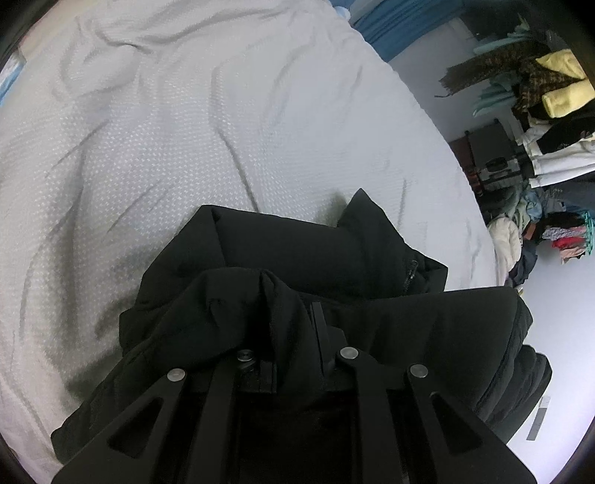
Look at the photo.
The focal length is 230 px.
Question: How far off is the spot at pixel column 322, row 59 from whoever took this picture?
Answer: The distance between the lens and the spot at pixel column 322, row 59 is 324 mm.

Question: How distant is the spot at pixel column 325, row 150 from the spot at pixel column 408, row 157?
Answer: A string stretched from the spot at pixel column 408, row 157 to the spot at pixel column 325, row 150 would measure 236 mm.

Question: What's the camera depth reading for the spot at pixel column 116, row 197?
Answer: In this image, the depth of the spot at pixel column 116, row 197 is roughly 161 mm.

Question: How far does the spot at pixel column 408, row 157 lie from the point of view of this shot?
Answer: The spot at pixel column 408, row 157 lies at roughly 411 mm from the camera.

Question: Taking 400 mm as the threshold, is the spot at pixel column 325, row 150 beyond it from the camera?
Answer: No

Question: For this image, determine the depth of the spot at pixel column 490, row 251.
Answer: The depth of the spot at pixel column 490, row 251 is 775 mm.

